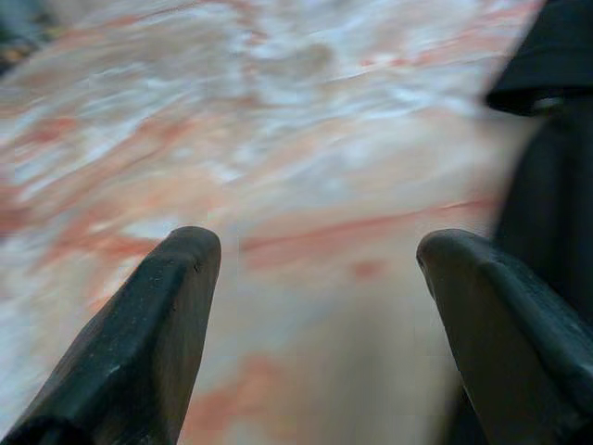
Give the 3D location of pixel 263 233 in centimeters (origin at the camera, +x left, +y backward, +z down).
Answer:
(1.8, -18.2, 0.5)

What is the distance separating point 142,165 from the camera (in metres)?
0.25

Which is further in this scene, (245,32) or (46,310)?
(245,32)

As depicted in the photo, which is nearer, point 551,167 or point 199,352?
point 199,352

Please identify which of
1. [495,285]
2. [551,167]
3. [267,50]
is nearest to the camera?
[495,285]

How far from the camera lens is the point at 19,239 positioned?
224 millimetres

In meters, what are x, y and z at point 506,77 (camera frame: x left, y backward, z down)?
(-0.113, -0.204, -0.079)

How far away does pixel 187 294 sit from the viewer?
0.230 ft

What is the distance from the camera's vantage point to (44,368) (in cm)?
16.2

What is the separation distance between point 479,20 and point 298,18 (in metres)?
0.17

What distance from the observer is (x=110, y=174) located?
25.2cm

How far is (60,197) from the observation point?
0.811ft

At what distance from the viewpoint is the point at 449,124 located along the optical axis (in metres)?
0.20

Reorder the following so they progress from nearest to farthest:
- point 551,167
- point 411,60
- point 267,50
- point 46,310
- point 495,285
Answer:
point 495,285 → point 551,167 → point 46,310 → point 411,60 → point 267,50

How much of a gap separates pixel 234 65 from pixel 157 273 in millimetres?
296

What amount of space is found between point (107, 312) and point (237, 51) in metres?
0.33

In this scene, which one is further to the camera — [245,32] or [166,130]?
[245,32]

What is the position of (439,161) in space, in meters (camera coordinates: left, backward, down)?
(-0.069, -0.185, -0.030)

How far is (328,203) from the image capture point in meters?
0.19

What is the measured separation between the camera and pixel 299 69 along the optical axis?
11.31 inches

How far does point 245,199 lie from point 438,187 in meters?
0.10

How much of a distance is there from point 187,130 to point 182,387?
229 mm

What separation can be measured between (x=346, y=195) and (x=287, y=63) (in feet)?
0.54
